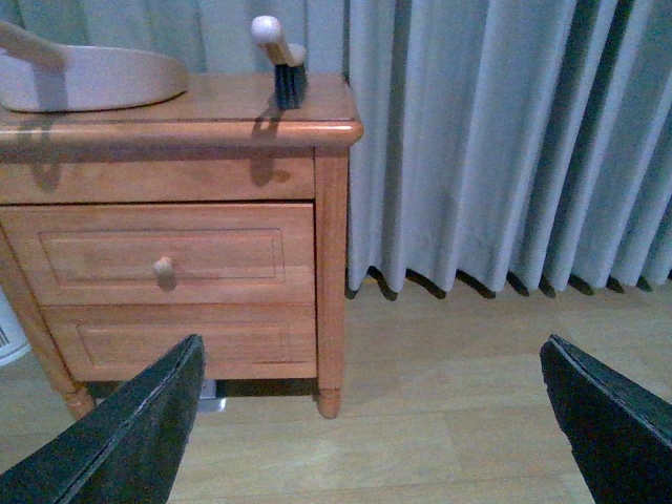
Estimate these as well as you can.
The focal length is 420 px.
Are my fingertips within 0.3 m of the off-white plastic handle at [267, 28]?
no
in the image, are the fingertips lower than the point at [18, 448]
no
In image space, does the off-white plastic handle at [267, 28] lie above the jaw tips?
yes
